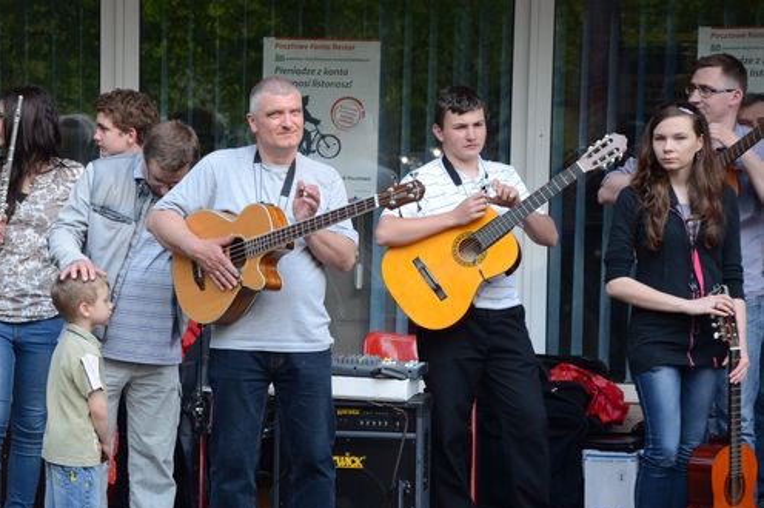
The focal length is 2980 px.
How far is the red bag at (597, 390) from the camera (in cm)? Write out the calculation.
Edges: (560, 362), (625, 421)
True size ≈ 42.4 cm
Size in the image = sqrt((625 - 560)^2 + (421 - 362)^2) = 88 px
Distance from the camera = focal length * true size / size in the image = 2980 * 42.4 / 88 = 1435.8 cm
